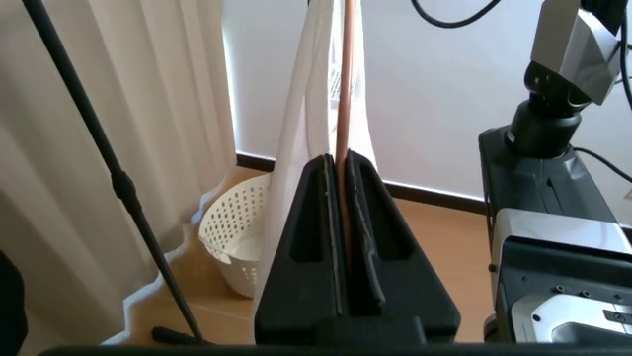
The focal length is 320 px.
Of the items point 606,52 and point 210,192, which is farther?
point 210,192

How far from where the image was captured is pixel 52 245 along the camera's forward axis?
782 millimetres

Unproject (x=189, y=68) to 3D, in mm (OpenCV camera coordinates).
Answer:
(-470, -416, 1201)

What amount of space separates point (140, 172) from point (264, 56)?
69.7cm

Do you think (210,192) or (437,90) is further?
(210,192)

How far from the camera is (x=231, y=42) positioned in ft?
4.526

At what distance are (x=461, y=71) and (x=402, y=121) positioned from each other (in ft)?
0.960

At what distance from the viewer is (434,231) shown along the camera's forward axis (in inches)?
58.70

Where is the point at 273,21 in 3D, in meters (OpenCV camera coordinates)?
(-0.160, -0.625, 1.262)

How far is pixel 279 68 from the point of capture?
138.9cm

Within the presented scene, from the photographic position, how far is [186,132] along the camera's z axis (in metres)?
1.281

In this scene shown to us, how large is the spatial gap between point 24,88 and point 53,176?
0.686ft

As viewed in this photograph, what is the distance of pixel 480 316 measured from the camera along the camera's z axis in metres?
1.197

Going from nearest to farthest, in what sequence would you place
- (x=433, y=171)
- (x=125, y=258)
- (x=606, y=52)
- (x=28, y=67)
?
(x=606, y=52) < (x=28, y=67) < (x=125, y=258) < (x=433, y=171)

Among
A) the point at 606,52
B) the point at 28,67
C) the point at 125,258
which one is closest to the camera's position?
the point at 606,52

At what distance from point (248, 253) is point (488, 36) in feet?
4.014

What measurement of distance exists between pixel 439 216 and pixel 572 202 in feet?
3.810

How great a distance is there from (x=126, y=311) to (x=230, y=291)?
1.224 ft

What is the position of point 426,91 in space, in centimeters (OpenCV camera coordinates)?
(43.2, -33.5, 122.1)

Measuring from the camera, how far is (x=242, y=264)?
1022mm

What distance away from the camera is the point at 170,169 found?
123.4 cm

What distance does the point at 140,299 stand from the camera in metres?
1.218

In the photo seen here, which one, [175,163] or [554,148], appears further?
[175,163]
